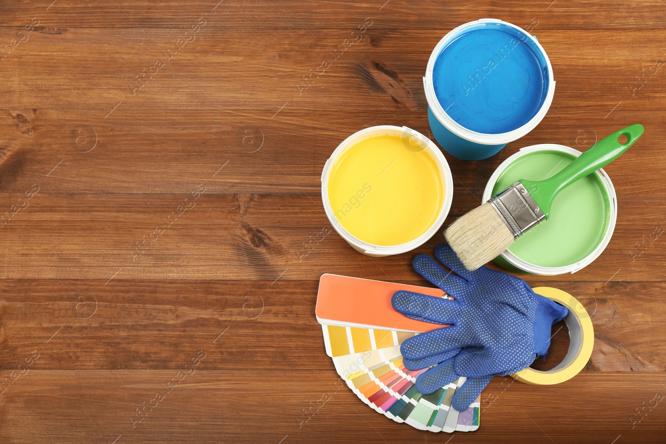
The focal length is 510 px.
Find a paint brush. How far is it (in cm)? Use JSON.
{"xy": [527, 203], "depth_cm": 51.9}
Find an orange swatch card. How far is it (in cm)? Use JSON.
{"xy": [367, 304], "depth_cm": 60.3}
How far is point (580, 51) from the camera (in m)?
0.632
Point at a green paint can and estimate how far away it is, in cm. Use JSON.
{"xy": [566, 218], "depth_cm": 56.2}
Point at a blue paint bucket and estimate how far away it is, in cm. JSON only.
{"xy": [487, 88], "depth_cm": 54.3}
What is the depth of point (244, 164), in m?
0.626
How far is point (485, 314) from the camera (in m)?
0.594
